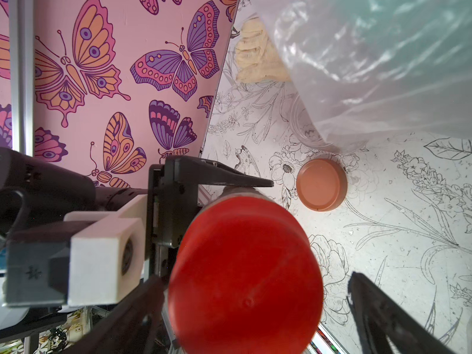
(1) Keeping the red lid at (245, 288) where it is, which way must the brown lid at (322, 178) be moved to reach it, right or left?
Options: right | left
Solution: left
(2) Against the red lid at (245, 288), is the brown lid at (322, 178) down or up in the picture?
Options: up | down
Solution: up
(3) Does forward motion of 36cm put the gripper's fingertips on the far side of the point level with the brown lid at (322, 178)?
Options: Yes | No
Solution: Yes
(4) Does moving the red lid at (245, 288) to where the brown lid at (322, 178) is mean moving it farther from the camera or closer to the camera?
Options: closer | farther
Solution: farther
